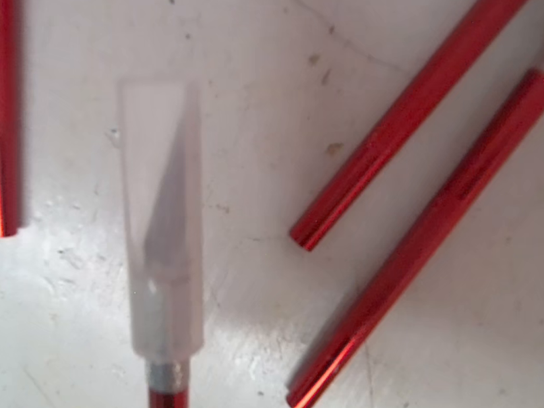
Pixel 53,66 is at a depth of 11.0 cm.
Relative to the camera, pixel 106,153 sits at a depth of 11.6 cm.
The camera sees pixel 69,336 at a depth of 12.6 cm.
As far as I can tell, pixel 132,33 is 11.0 cm from the camera.
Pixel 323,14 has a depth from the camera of 11.2 cm.
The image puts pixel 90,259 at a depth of 12.1 cm.
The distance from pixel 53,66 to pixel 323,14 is 6.8 cm.
